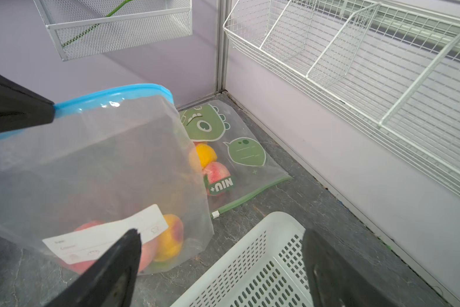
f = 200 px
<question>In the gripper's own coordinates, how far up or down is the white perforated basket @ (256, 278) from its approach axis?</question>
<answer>The gripper should go 323 millimetres down.</answer>
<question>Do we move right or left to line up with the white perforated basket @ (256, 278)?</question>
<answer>My answer: right.</answer>
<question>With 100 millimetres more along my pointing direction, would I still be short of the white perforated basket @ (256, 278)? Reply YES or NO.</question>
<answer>YES</answer>
